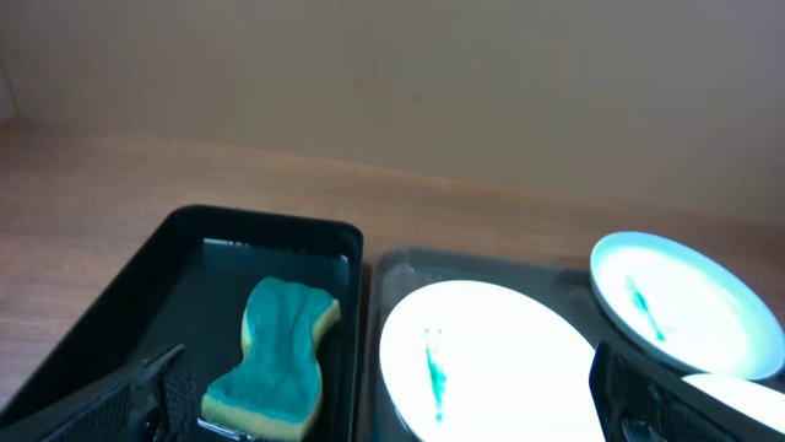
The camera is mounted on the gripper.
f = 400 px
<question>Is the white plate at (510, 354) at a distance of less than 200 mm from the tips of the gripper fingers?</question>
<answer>No.</answer>
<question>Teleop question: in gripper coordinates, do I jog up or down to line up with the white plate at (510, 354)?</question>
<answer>Down.</answer>
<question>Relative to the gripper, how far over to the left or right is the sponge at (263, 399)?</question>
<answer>80 mm to the left.</answer>
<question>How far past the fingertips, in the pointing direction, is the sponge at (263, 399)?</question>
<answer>101 mm.</answer>
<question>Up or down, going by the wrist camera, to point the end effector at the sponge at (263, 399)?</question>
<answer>Down.</answer>
